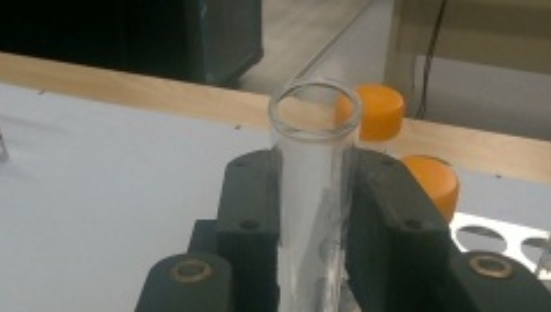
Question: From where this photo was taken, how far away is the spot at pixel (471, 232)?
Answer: The depth of the spot at pixel (471, 232) is 19.7 cm.

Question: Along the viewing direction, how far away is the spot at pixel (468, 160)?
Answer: In this image, the depth of the spot at pixel (468, 160) is roughly 40.7 cm.

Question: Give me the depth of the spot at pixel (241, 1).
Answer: The depth of the spot at pixel (241, 1) is 187.4 cm.

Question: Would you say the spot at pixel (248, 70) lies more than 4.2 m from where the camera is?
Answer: No.

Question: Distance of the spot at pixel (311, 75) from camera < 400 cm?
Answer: Yes.

